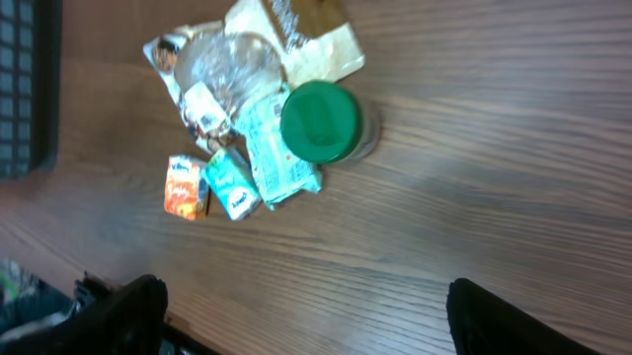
> how far apart the orange tissue pack at 185,187 and the green-lidded jar at 320,120
In m, please.
0.232
> How far does the green-lidded jar at 320,120 lie from the point of view of this shot? In m, please.
0.253
> Determine the distance from point 374,265 to point 227,109. In m, please.
0.237
